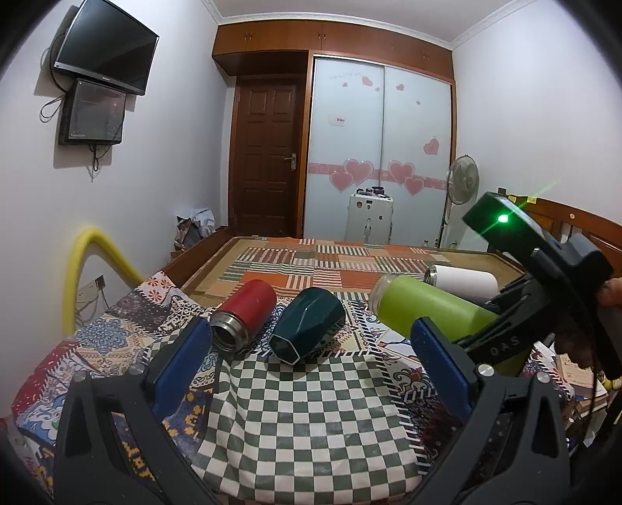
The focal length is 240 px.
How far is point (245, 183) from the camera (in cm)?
275.3
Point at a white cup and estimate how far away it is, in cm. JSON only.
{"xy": [463, 282], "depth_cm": 33.7}
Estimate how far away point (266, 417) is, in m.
0.183
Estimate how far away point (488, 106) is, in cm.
133.6
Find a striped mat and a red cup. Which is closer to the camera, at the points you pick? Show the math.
Striped mat: at (334, 264), depth: about 110.1 cm
Red cup: at (249, 311), depth: about 28.2 cm
Depths: 28.2 < 110.1
Answer: red cup
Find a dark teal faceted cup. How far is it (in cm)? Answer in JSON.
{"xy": [307, 326], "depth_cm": 25.2}
